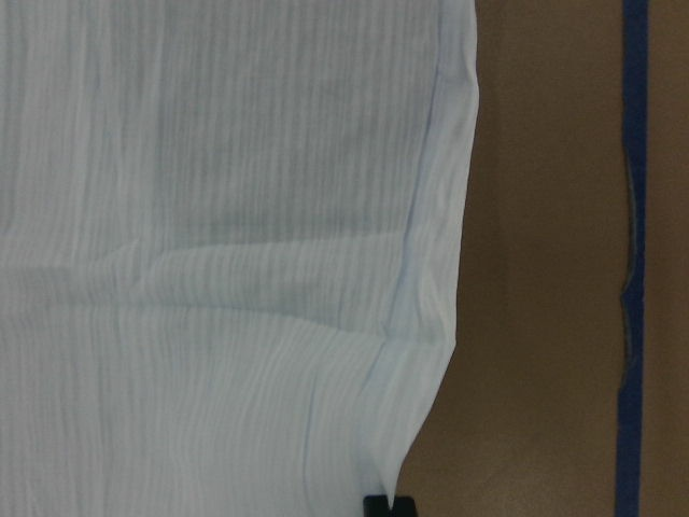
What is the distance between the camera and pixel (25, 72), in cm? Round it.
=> 22 cm
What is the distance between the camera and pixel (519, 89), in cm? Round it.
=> 20 cm
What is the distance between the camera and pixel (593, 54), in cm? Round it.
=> 20 cm
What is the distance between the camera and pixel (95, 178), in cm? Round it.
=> 22 cm
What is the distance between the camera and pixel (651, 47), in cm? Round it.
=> 20 cm
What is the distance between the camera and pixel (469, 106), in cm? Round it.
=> 21 cm
